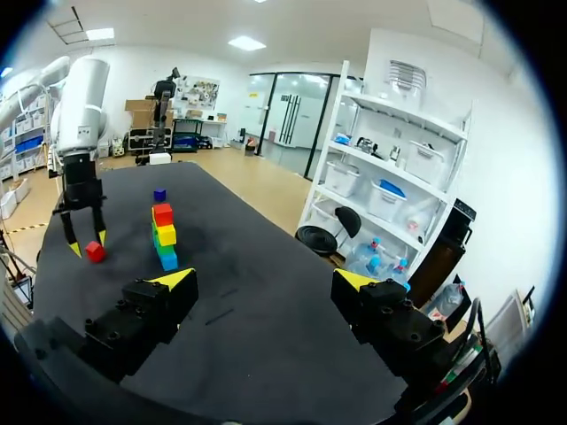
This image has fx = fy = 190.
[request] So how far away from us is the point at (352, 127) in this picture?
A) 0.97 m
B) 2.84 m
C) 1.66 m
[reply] C
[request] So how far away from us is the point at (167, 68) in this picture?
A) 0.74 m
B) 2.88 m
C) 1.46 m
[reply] B
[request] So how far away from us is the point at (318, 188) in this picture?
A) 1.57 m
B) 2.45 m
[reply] A
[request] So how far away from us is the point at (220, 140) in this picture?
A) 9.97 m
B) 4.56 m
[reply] B
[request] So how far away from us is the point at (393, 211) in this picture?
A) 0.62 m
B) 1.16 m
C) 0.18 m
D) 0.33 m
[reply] B
